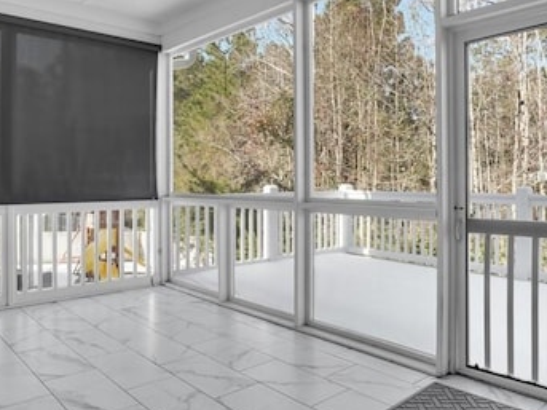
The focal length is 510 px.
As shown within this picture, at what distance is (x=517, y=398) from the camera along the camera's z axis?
265 cm

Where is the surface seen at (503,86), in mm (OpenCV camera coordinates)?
(1304, -671, 2794)

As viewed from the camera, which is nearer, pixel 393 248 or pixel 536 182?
pixel 536 182

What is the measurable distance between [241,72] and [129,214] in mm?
1991

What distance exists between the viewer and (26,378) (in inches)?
119

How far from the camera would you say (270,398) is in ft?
8.89

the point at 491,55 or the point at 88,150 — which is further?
the point at 88,150

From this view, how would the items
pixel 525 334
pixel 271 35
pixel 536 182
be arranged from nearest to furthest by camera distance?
pixel 536 182
pixel 525 334
pixel 271 35

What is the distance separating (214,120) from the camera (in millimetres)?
5092

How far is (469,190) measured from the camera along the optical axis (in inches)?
115

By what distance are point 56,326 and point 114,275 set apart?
1296 mm

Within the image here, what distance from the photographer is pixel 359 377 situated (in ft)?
9.75

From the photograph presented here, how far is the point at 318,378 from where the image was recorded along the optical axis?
2954 millimetres

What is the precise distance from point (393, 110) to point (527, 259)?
143cm

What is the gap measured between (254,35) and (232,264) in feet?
6.94

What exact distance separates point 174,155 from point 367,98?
266 cm

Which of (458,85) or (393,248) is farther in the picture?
(393,248)

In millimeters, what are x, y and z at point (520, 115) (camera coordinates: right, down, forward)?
(1374, -498, 2738)

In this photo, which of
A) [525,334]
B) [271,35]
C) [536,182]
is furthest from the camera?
[271,35]

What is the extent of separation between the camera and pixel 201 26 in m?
4.85

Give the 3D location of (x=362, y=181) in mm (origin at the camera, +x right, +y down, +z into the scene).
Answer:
(659, -179, 3685)

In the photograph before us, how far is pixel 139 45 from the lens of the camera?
534cm

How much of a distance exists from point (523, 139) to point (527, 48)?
0.50 meters
